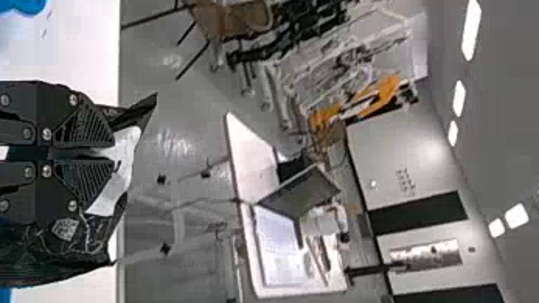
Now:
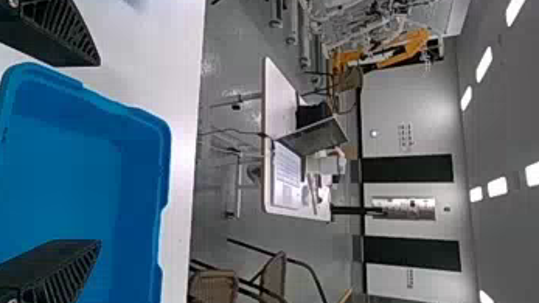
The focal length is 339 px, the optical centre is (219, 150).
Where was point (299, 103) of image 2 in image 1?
[278, 159]
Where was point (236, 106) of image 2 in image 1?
[206, 174]
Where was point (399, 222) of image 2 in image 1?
[426, 274]
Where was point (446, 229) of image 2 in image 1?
[478, 271]
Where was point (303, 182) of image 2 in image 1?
[303, 249]
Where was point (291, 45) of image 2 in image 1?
[267, 111]
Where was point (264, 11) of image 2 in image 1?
[235, 84]
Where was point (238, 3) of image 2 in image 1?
[205, 78]
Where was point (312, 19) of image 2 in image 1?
[284, 83]
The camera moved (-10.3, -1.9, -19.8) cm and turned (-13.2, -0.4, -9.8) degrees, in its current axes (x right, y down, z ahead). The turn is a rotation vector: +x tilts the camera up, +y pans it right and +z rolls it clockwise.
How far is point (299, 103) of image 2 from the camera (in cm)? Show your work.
In image 1: (278, 159)
Lens distortion: small
Corrected for the turn = (278, 159) rotated by (13.2, 0.4, 9.8) degrees = (286, 91)
Disparity in x = 286 - 299 = -13 px
Pixels from centre = 286 - 219 = 67 px
Depth = (focal length · move right - pixels from centre · move ahead) / disparity = (339 · (-10.3) - 67 · (-19.8)) / (-13) = (-3491.7 - (-1326.6)) / (-13) = -2165.1 / (-13) = 166.5 cm
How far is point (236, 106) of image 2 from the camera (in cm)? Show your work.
In image 1: (206, 174)
Lens distortion: small
Corrected for the turn = (206, 174) rotated by (13.2, 0.4, 9.8) degrees = (211, 93)
Disparity in x = 211 - 236 = -25 px
Pixels from centre = 211 - 219 = -8 px
Depth = (focal length · move right - pixels from centre · move ahead) / disparity = (339 · (-10.3) - (-8) · (-19.8)) / (-25) = (-3491.7 - 158.4) / (-25) = -3650.1 / (-25) = 146.0 cm
